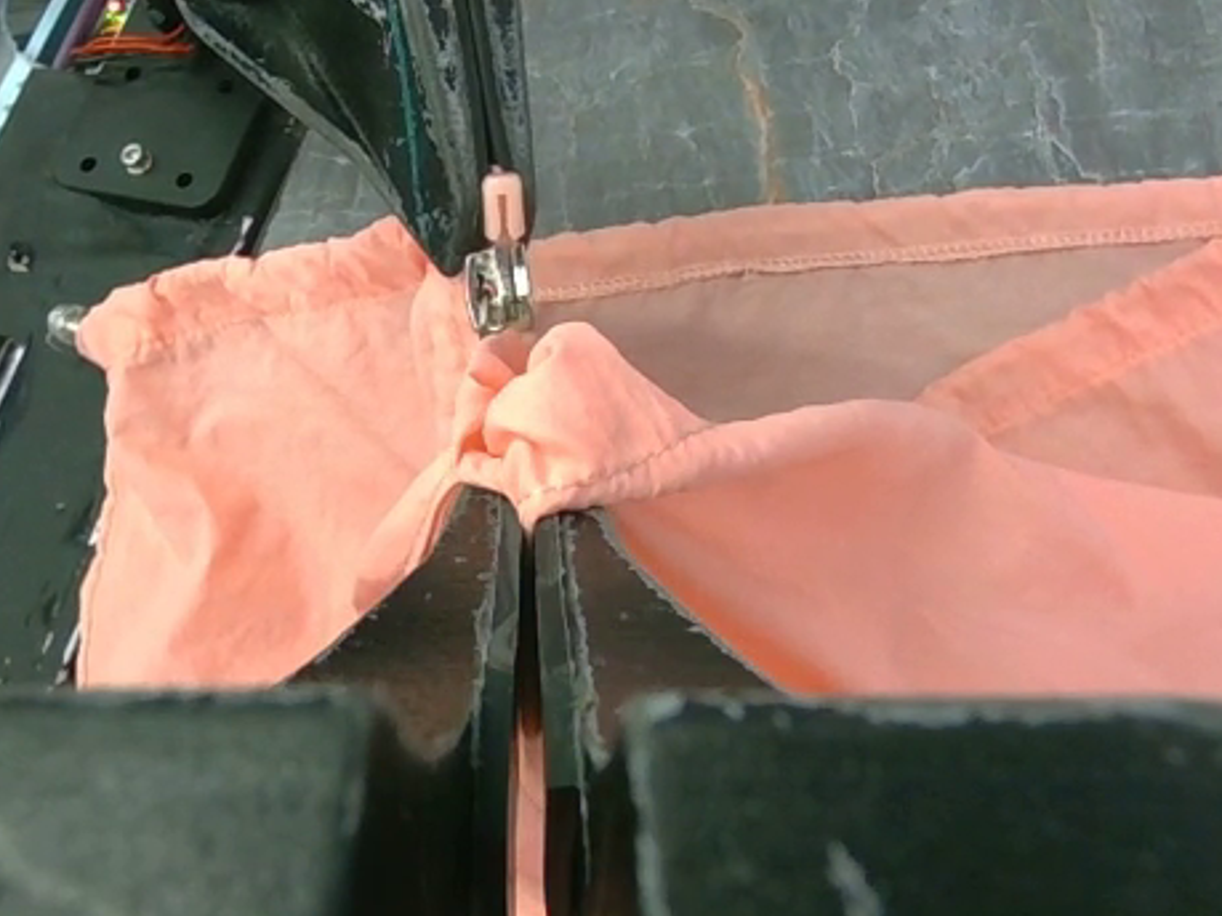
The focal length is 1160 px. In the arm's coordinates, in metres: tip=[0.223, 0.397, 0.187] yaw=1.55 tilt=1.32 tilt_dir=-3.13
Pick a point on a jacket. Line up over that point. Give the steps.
Jacket: at (531, 496)
Spot straight below the gripper: (533, 484)
Error right in the image ≈ 0.004 m
Error up in the image ≈ -0.009 m
Image right, in the arm's axes = (cos(yaw), sin(yaw)) = (cos(1.55), sin(1.55)) = (0.021, 1.000)
Image up, in the arm's axes = (-sin(yaw), cos(yaw)) = (-1.000, 0.021)
Move = error right × image right + error up × image up = 0.004 × (0.021, 1.000) + (-0.009) × (-1.000, 0.021) = (0.009, 0.004) m
Goal = tip + move = (0.223, 0.397) + (0.009, 0.004) = (0.232, 0.401) m
Distance to move = √(0.009² + 0.004²) = 0.010 m
Lined up already (within 0.02 m)? 0.010 < 0.02, so yes
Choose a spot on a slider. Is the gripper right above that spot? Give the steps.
Slider: at (501, 278)
Spot straight below the gripper: (533, 484)
Error right in the image ≈ -0.004 m
Error up in the image ≈ 0.029 m
Image right, in the arm's axes = (cos(yaw), sin(yaw)) = (cos(1.55), sin(1.55)) = (0.021, 1.000)
Image up, in the arm's axes = (-sin(yaw), cos(yaw)) = (-1.000, 0.021)
Move = error right × image right + error up × image up = -0.004 × (0.021, 1.000) + 0.029 × (-1.000, 0.021) = (-0.029, -0.003) m
Goal = tip + move = (0.223, 0.397) + (-0.029, -0.003) = (0.194, 0.394) m
Distance to move = √((-0.029)² + (-0.003)²) = 0.029 m
Lined up (within 0.02 m)? 0.029 ≥ 0.02, so no
